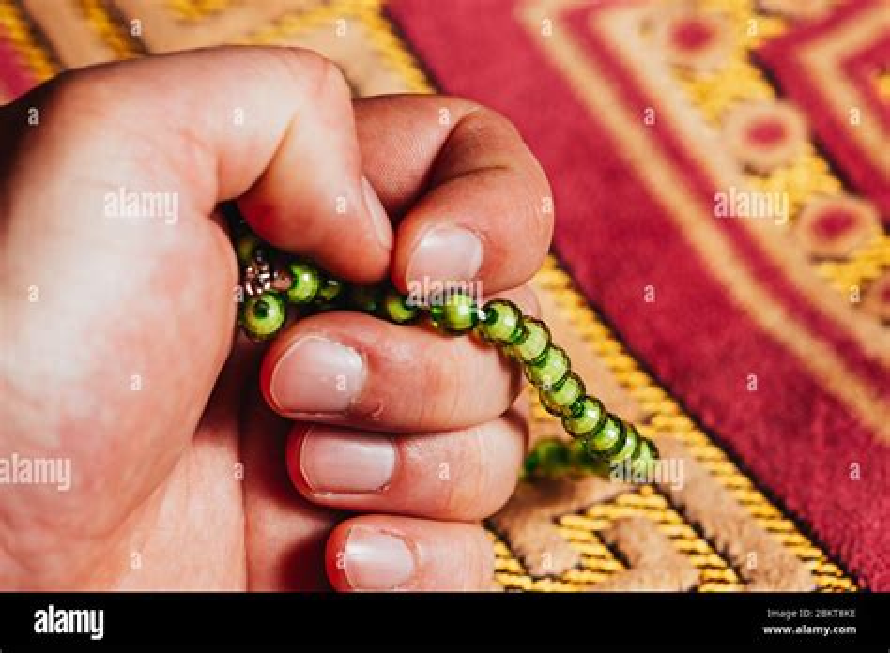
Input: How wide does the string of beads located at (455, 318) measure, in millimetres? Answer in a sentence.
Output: The estimated width of the string of beads located at (455, 318) is 5 millimetres.
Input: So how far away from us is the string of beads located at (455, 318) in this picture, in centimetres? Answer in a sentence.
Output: The string of beads located at (455, 318) appears at a camera distance of 27.9 centimetres.
